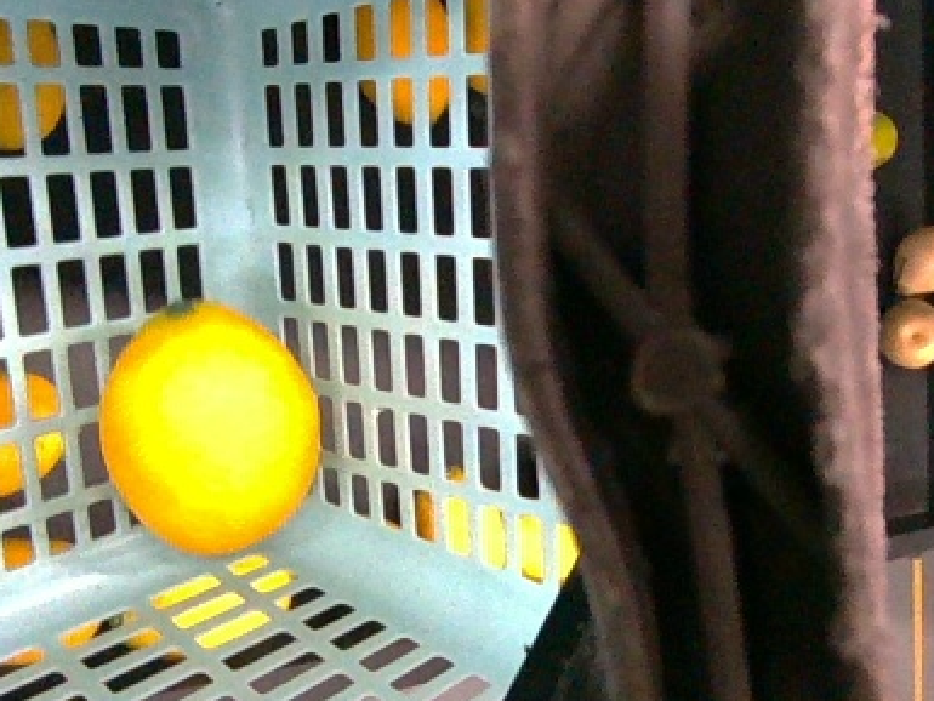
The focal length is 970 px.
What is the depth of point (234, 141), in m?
0.35
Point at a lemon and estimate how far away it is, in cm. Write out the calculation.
Location: (212, 415)
Endpoints: (126, 347), (293, 513)
Span in pixels = √((293 − 126)² + (513 − 347)²) = 235 px
True span ≈ 7.8 cm
Distance from the camera = focal length × true span / span in pixels = 970 × 7.8 / 235 = 32.2 cm
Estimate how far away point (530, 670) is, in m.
0.08
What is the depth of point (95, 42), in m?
0.31
